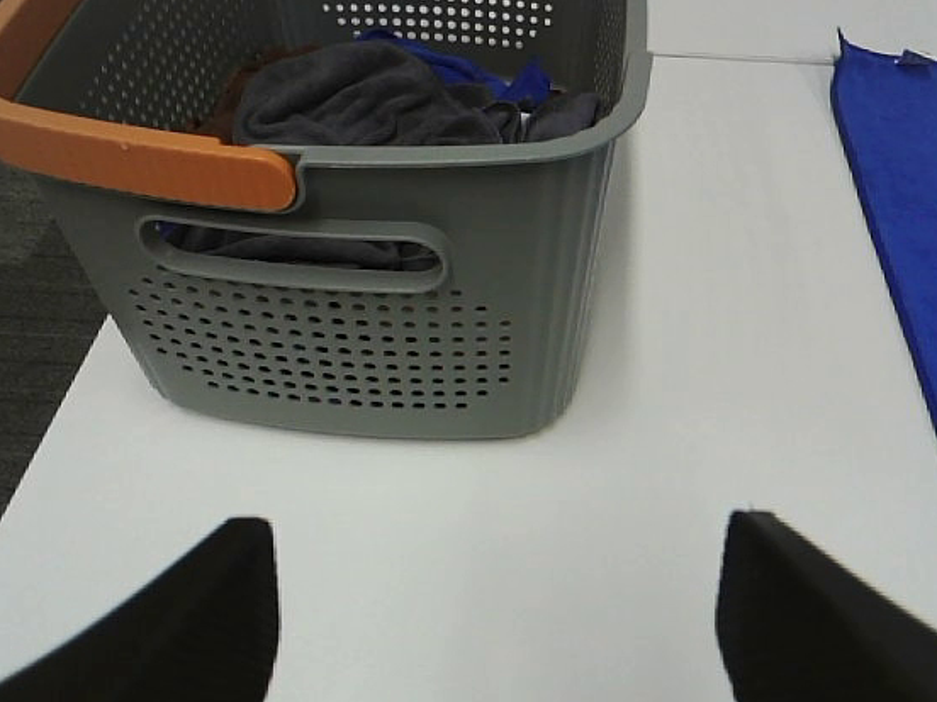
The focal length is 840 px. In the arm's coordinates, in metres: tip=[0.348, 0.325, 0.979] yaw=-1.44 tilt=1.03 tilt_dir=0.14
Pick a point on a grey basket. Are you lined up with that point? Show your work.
Grey basket: pixel (381, 290)
Going straight down, the gripper lands: below the image
Offset right in the image ≈ -0.043 m
Offset up in the image ≈ 0.174 m
Image right, in the arm's axes = (cos(yaw), sin(yaw)) = (cos(-1.44), sin(-1.44)) = (0.130, -0.991)
Image up, in the arm's axes = (-sin(yaw), cos(yaw)) = (0.991, 0.130)
Move = offset right × image right + offset up × image up = -0.043 × (0.130, -0.991) + 0.174 × (0.991, 0.130) = (0.167, 0.065) m
Target = tip + move = (0.348, 0.325) + (0.167, 0.065) = (0.515, 0.390) m
Length of the move = √(0.167² + 0.065²) = 0.179 m
Lined up (within 0.02 m)? 0.179 ≥ 0.02, so no
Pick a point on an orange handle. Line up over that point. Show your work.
Orange handle: pixel (109, 129)
Going straight down, the gripper lands: below the image
Offset right in the image ≈ -0.130 m
Offset up in the image ≈ 0.189 m
Image right, in the arm's axes = (cos(yaw), sin(yaw)) = (cos(-1.44), sin(-1.44)) = (0.130, -0.991)
Image up, in the arm's axes = (-sin(yaw), cos(yaw)) = (0.991, 0.130)
Move = offset right × image right + offset up × image up = -0.130 × (0.130, -0.991) + 0.189 × (0.991, 0.130) = (0.170, 0.153) m
Target = tip + move = (0.348, 0.325) + (0.170, 0.153) = (0.518, 0.478) m
Length of the move = √(0.170² + 0.153²) = 0.229 m
Lined up before moving (within 0.02 m)? 0.229 ≥ 0.02, so no
